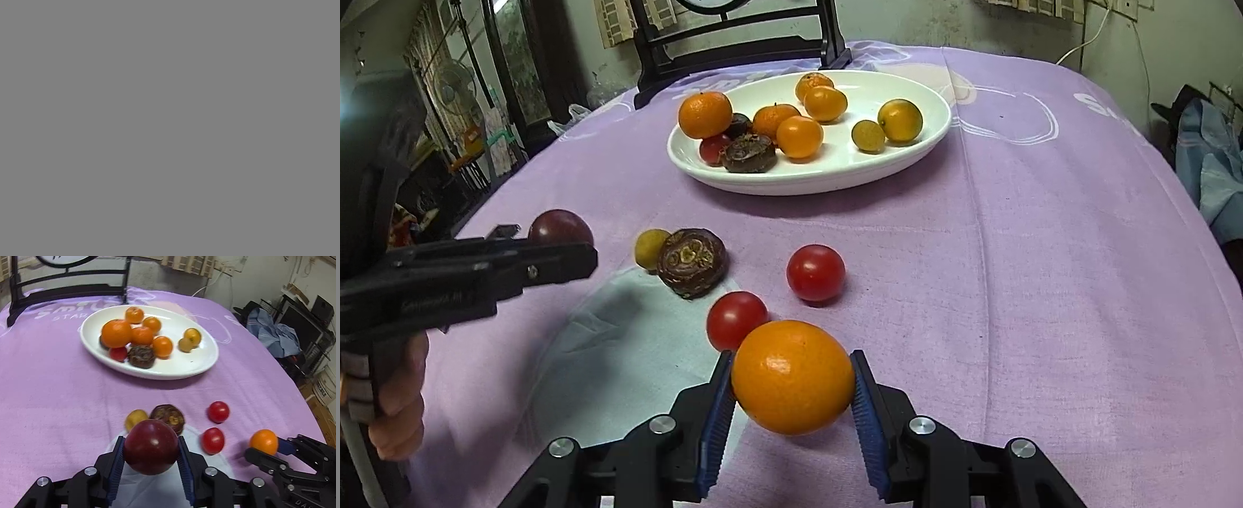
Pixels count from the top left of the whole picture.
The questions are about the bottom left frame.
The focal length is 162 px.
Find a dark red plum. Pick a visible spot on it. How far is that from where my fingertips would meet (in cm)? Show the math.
Where the fingertips would meet: pixel (150, 443), depth ≈ 13.1 cm
Dark red plum: pixel (151, 448), depth ≈ 9.4 cm
Forward = object depth - fingertip depth = 9.4 - 13.1 = -3.7 cm
Right of the fingertips ≈ 0.1 cm
Down from the fingertips ≈ -0.7 cm
Total distance = √(forward² + right² + down²) = √((-3.7)² + 0.1² + (-0.7)²) = 3.8 cm
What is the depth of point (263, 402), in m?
0.257
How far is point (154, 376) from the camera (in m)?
0.201
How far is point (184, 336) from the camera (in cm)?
29.6
